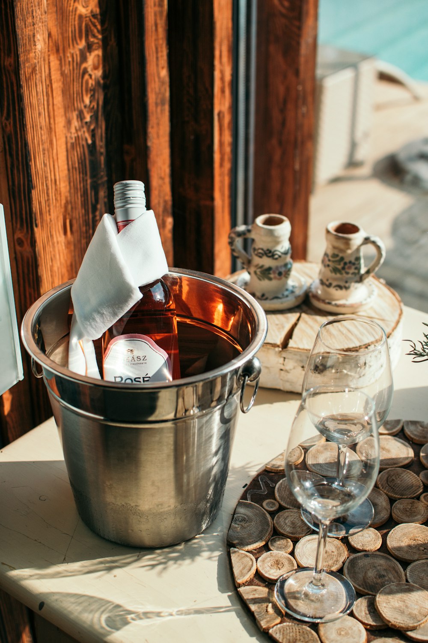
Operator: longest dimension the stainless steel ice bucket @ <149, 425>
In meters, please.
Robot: 0.229 metres
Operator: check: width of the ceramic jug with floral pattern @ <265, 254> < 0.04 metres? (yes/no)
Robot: no
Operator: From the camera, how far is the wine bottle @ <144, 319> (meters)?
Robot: 0.859 metres
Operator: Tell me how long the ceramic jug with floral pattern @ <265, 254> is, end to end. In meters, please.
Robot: 0.100 metres
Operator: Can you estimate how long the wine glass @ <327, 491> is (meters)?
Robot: 0.186 metres
